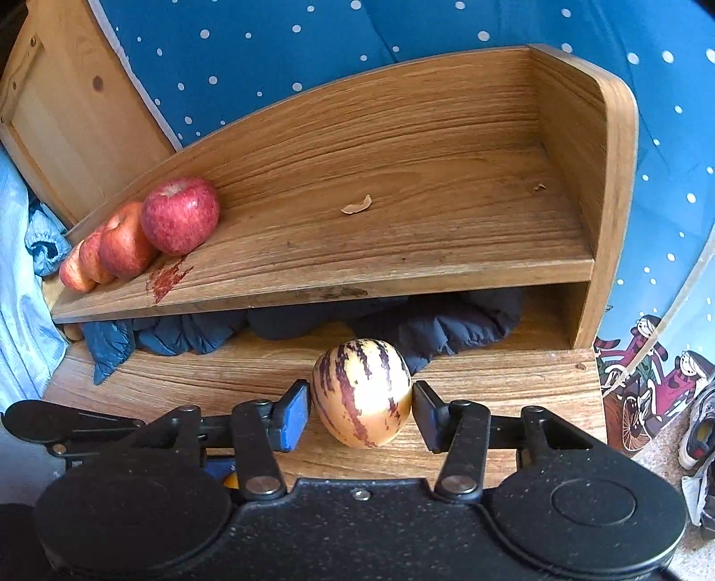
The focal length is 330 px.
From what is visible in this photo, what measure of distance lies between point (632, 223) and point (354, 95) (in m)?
0.219

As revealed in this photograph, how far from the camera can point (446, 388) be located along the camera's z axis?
178 mm

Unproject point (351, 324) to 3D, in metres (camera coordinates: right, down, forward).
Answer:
(-0.007, 0.010, 0.222)

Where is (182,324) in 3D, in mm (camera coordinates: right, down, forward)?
(-158, 14, 264)

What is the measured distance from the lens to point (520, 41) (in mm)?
134

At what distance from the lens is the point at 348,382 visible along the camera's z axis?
0.129 metres

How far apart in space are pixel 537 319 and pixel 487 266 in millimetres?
73

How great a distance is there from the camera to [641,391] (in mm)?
322

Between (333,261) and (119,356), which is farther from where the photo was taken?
(119,356)

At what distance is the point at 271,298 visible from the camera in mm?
181

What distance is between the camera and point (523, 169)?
0.162 metres

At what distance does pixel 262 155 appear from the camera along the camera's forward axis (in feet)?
0.734

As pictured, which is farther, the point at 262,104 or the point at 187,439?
the point at 262,104

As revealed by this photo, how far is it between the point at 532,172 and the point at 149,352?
378 mm

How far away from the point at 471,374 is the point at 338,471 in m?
0.091

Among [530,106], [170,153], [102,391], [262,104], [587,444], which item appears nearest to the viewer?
[587,444]

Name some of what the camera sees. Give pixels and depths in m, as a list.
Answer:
- dry peel scrap (356,206): 0.194 m
- red stain (168,277): 0.240 m
- raised wooden shelf (402,233): 0.166 m

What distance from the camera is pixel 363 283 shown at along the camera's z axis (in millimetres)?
157
